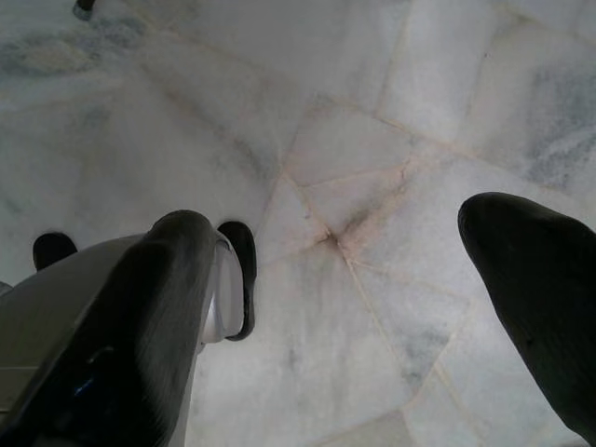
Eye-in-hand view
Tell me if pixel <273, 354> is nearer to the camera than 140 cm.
yes

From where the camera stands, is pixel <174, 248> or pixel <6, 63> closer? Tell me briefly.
Comparing pixel <174, 248> and pixel <6, 63>, the smaller distance from the camera belongs to pixel <174, 248>.

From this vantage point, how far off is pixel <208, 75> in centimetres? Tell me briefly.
Pixel <208, 75> sits 60.6 cm from the camera.

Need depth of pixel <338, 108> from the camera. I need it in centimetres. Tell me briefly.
The camera sees pixel <338, 108> at a depth of 61.0 cm.

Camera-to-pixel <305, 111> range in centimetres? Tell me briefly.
From where the picture was taken, pixel <305, 111> is about 60.9 cm away.

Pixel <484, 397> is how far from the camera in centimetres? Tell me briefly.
The depth of pixel <484, 397> is 62.8 cm.

